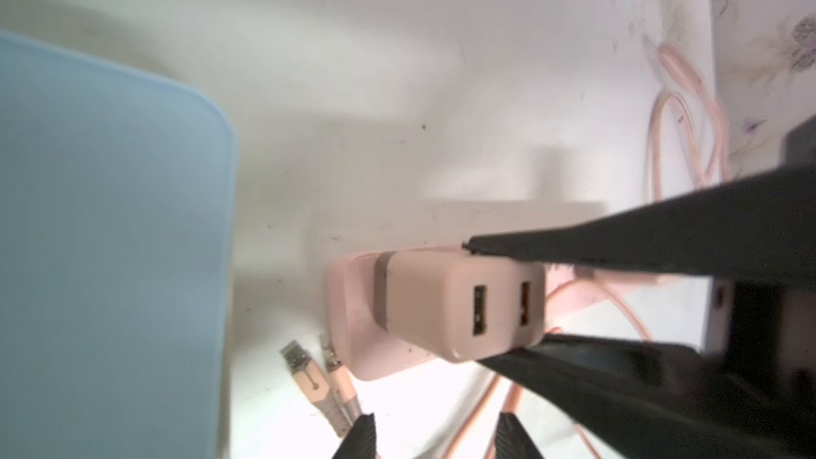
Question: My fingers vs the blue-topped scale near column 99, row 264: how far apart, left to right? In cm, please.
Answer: left 7.5

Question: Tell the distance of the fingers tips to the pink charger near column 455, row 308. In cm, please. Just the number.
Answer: 4.0

